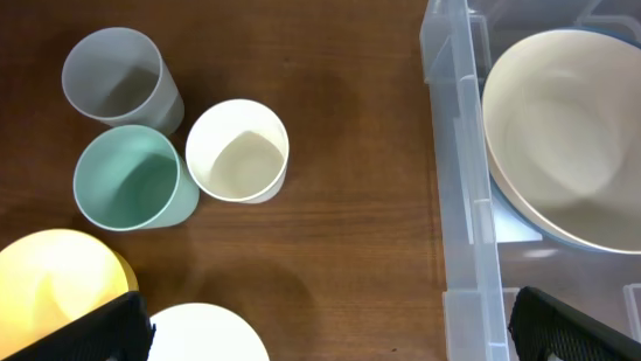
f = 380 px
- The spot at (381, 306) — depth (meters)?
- ~0.340 meters.
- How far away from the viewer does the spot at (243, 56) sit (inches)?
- ~15.5 inches.
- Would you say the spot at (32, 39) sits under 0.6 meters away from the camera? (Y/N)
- Y.
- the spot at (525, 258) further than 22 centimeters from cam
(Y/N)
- Y.
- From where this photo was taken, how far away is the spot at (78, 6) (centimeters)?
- ~40.6 centimeters.
